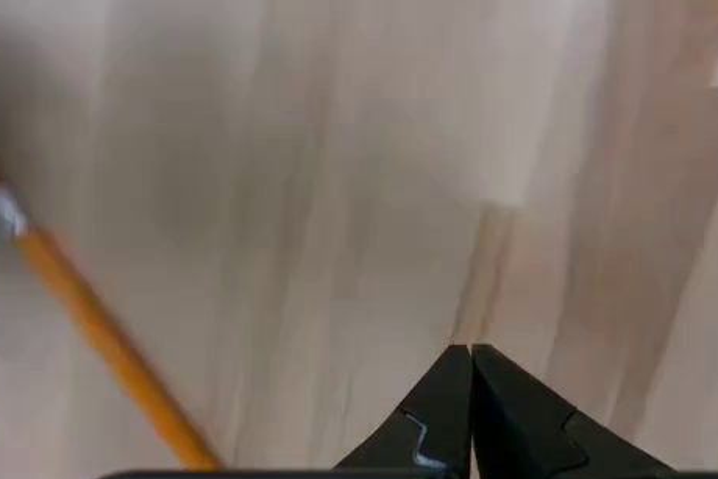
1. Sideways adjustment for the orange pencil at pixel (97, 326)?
The off-center distance of the orange pencil at pixel (97, 326) from the gripper centerline is 109 mm to the left.
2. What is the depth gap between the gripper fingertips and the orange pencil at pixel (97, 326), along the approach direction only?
In the pointing direction, the distance still to close between the jaws and the orange pencil at pixel (97, 326) is 37 mm.
